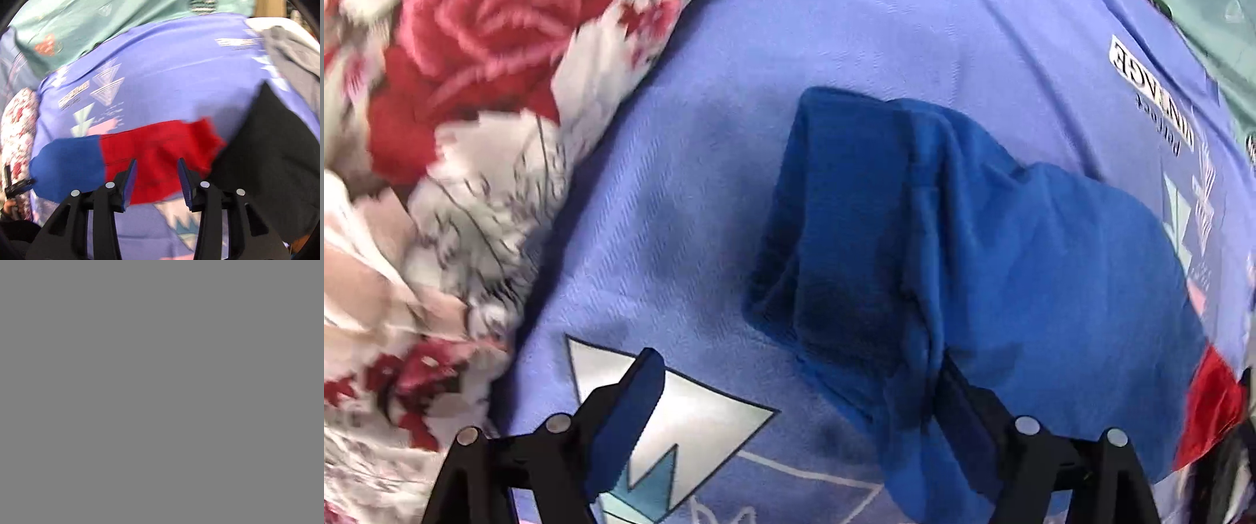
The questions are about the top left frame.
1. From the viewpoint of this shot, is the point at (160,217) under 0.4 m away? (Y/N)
Y.
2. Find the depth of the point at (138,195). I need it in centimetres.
I'd estimate 20.0 cm.
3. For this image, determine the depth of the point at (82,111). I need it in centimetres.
30.5 cm or so.
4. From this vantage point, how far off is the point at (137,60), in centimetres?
I'd say 30.7 cm.
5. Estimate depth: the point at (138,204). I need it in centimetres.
Roughly 19.3 cm.
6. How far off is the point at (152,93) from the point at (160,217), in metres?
roughly 0.250 m
